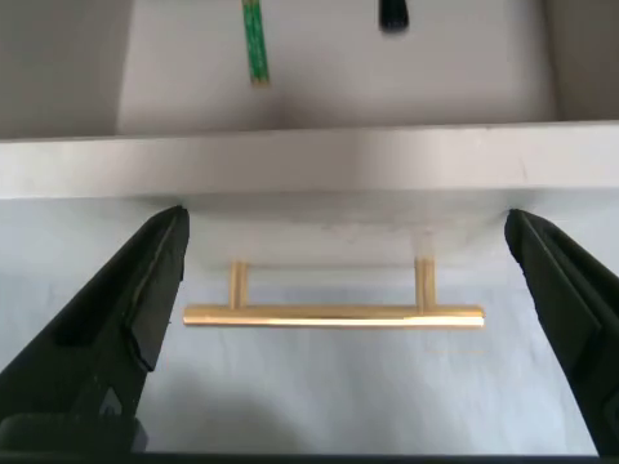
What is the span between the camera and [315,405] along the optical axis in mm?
273

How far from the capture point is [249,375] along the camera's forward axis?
0.281m

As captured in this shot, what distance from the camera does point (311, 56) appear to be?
0.289m

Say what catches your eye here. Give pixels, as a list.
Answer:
- green utensil [253,47]
- handle [334,313]

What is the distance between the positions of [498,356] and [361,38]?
231 mm

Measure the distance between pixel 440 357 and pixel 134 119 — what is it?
10.27 inches

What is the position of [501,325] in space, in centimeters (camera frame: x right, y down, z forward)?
(12.4, 6.0, 26.8)

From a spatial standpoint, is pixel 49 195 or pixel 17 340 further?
pixel 17 340

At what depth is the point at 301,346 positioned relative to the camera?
279 millimetres

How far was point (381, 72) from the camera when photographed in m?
0.276

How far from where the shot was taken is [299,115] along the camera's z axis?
0.922 ft

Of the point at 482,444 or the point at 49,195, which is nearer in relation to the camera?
the point at 49,195

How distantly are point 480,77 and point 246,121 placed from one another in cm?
15.4

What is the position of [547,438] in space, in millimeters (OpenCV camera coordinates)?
(148, 129, 257)

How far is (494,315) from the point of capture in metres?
0.270

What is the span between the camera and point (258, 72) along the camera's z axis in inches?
11.41

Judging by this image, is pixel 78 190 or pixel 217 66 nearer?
pixel 78 190

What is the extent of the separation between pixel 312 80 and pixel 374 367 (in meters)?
0.196
